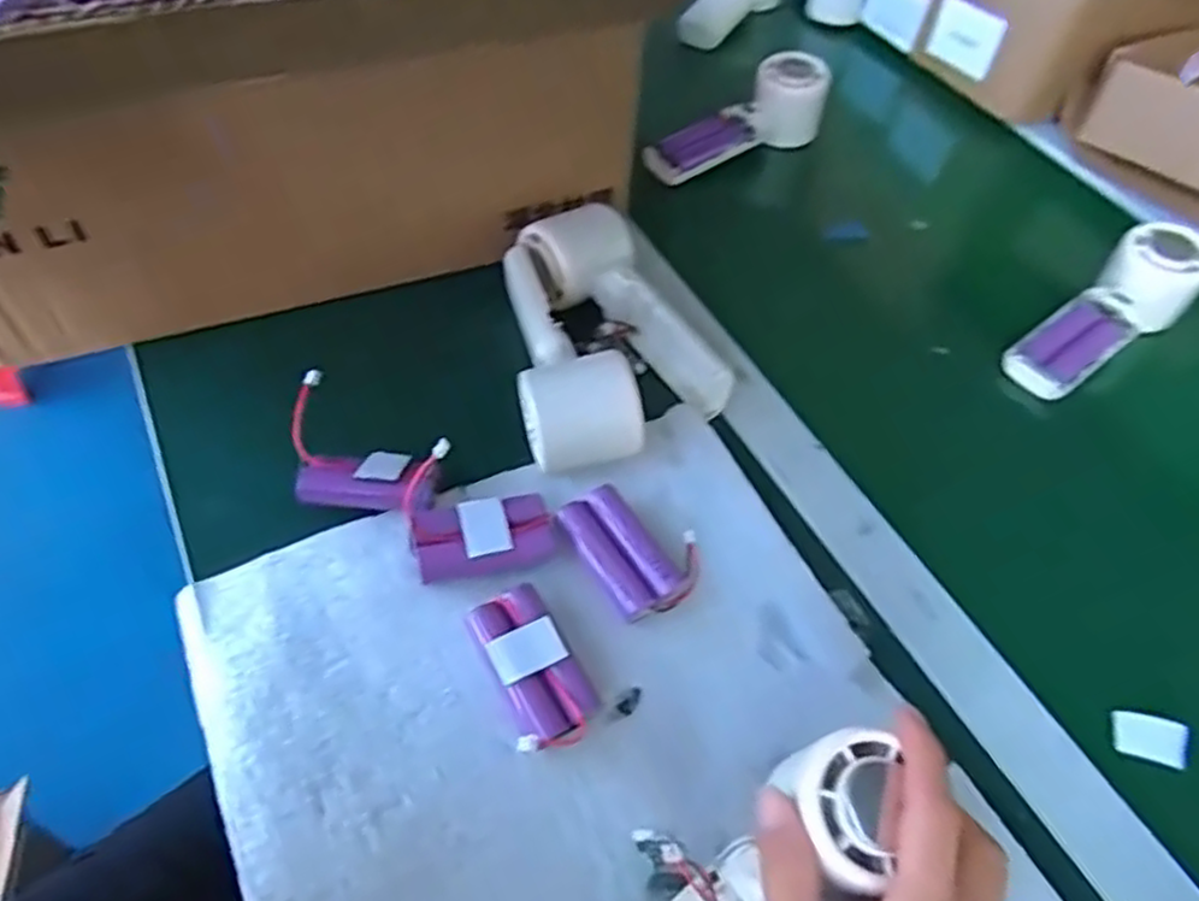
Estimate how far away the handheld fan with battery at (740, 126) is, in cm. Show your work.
Endpoints: (664, 185), (826, 64)
True size ≈ 16.1 cm
Apparent size = √((826 - 664)² + (185 - 64)²) = 202 px
Focal length ≈ 830 px
Distance from the camera = focal length × true size / apparent size = 830 × 16.1 / 202 = 66.2 cm
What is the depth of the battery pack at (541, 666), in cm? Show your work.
Endpoints: (506, 592), (574, 741)
True size ≈ 7.2 cm
Apparent size = √((574 - 506)² + (741 - 592)²) = 164 px
Distance from the camera = focal length × true size / apparent size = 830 × 7.2 / 164 = 36.4 cm
